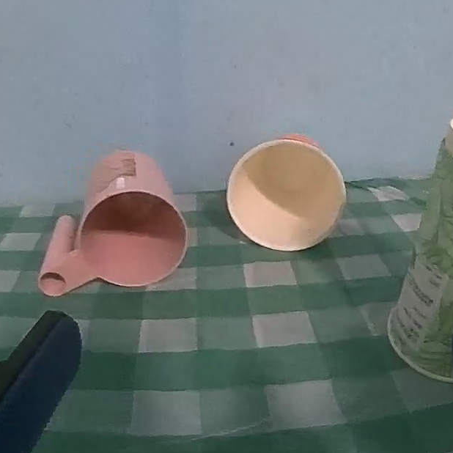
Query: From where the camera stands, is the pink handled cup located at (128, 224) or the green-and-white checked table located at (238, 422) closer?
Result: The green-and-white checked table
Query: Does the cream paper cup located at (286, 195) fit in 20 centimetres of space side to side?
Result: Yes
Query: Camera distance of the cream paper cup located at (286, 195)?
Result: 37.8 centimetres
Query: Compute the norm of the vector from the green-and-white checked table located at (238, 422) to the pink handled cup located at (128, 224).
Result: 20.5 centimetres
